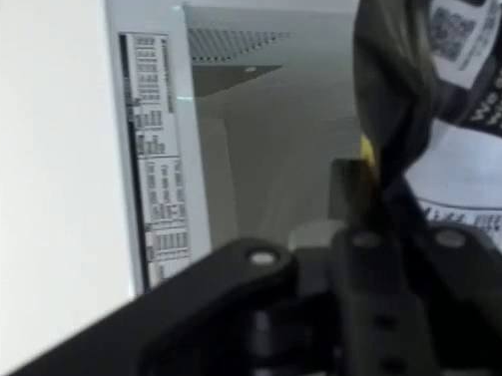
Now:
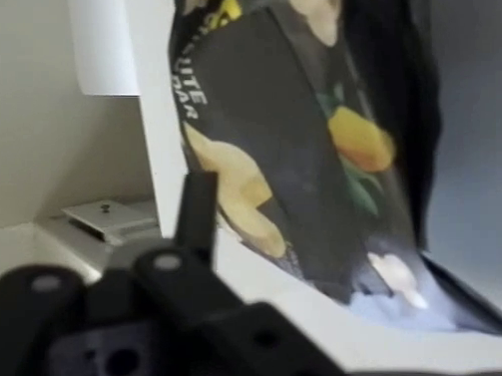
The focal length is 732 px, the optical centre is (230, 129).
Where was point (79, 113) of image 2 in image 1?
hidden
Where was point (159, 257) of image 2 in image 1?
on the gripper
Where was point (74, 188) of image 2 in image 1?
out of view
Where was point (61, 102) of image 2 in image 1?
out of view
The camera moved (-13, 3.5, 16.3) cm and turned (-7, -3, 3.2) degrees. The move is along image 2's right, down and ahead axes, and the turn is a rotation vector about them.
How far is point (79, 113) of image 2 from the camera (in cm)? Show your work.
In image 1: hidden, so can't triangulate
Depth by eye ≈ 240.3 cm
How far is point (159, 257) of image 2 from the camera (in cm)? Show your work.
In image 1: it moves with the camera, so can't triangulate
Depth by eye ≈ 12.1 cm
